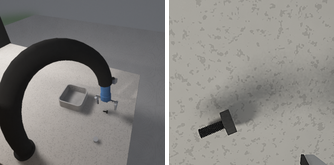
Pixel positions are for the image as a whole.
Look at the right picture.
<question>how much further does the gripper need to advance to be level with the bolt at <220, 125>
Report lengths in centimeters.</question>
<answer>4.0 centimeters.</answer>
